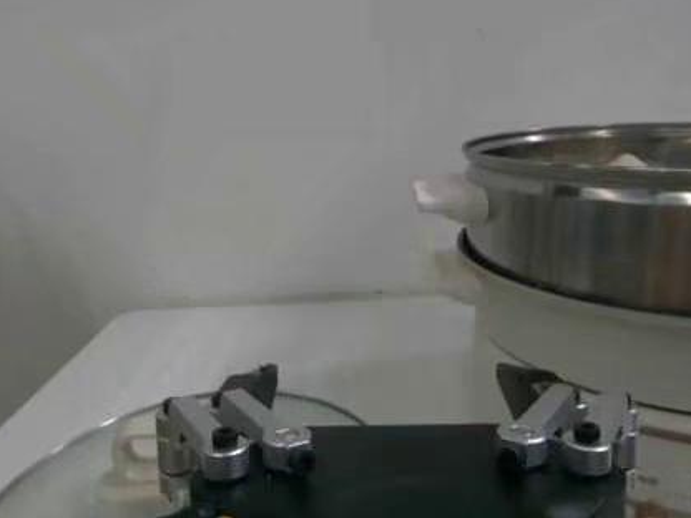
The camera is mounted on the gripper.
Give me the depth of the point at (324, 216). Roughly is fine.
Approx. 27 inches
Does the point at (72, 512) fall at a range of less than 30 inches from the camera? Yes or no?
Yes
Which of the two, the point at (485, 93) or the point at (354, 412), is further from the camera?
The point at (485, 93)
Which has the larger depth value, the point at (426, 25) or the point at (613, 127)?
The point at (426, 25)
